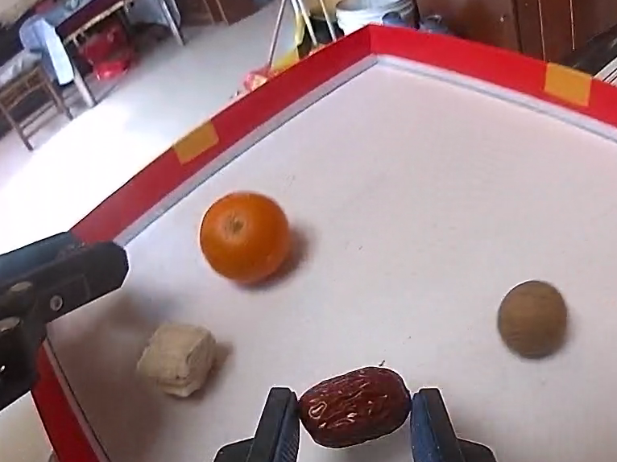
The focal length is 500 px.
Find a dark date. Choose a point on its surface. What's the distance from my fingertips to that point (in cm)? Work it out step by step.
Where the fingertips would meet: pixel (353, 411), depth ≈ 12.9 cm
Dark date: pixel (354, 407), depth ≈ 11.9 cm
Forward = object depth - fingertip depth = 11.9 - 12.9 = -1.0 cm
Right of the fingertips ≈ 0.0 cm
Down from the fingertips ≈ -0.4 cm
Straight-line distance = sqrt(forward^2 + right^2 + down^2) = sqrt((-1.0)^2 + 0.0^2 + (-0.4)^2) = 1.1 cm
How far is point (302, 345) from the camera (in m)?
0.174
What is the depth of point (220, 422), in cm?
16.2
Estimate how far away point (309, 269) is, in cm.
19.6
